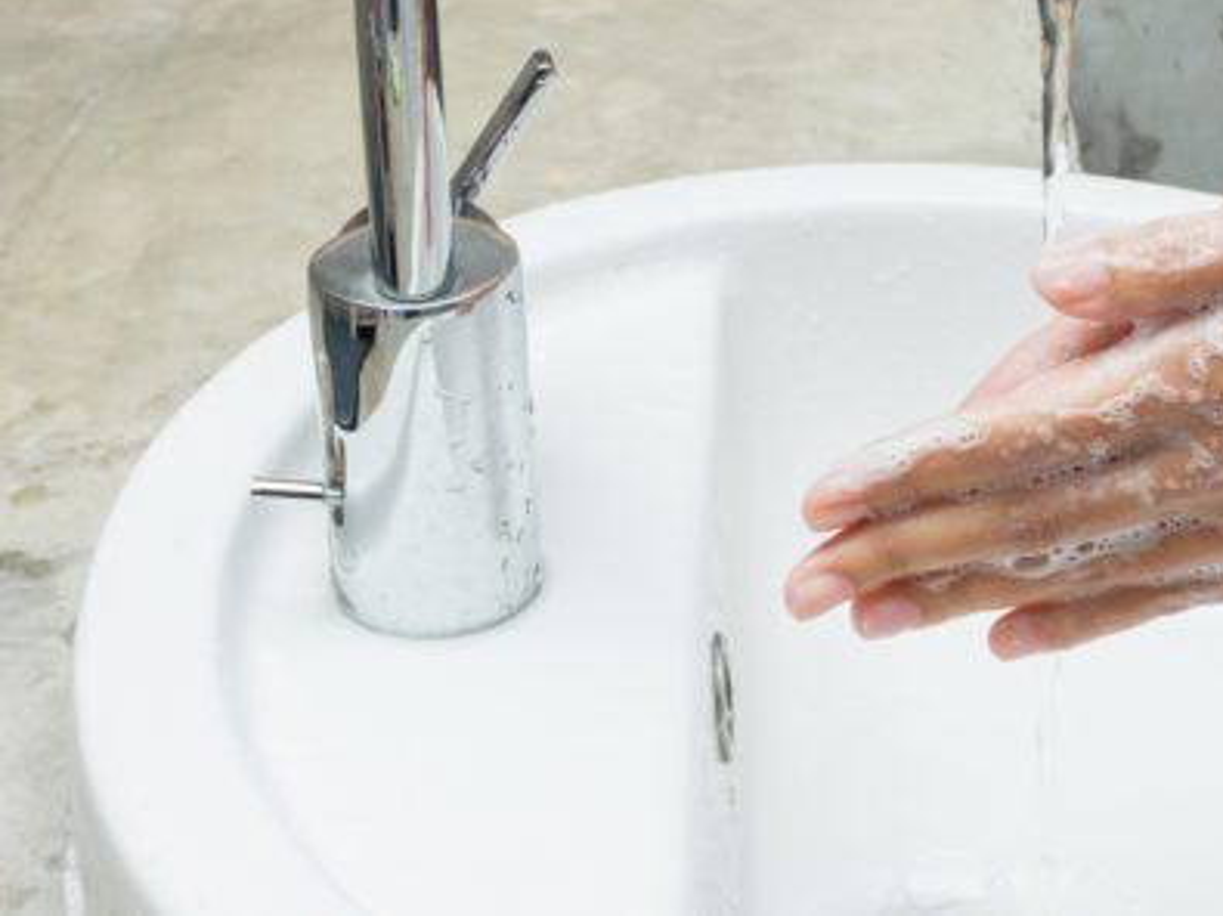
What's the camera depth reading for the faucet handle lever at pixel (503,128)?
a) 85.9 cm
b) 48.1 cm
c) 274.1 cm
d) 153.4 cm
a)

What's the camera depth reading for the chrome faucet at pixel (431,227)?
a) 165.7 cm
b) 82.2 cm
b)

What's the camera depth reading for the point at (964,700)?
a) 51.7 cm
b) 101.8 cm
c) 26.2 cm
b)

